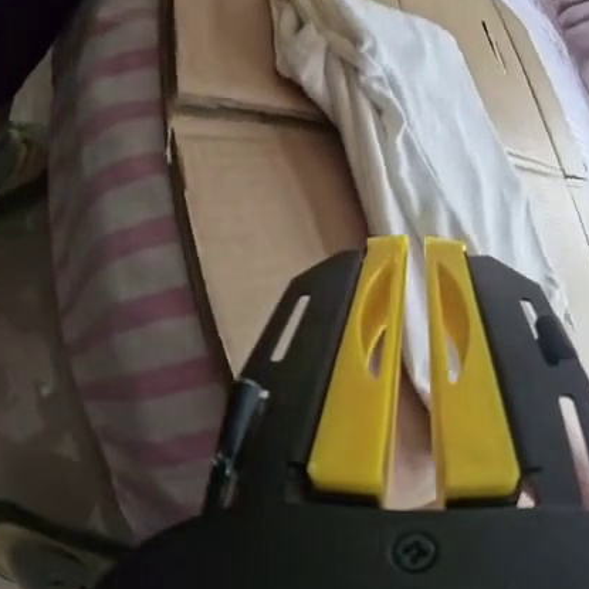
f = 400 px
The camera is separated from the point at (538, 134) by 71cm.
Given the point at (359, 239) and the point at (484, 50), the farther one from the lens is the point at (484, 50).
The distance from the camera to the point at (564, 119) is 95cm.
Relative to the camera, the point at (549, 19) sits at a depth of 150cm.
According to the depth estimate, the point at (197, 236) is 23cm from the camera.
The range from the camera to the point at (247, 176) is 26cm.
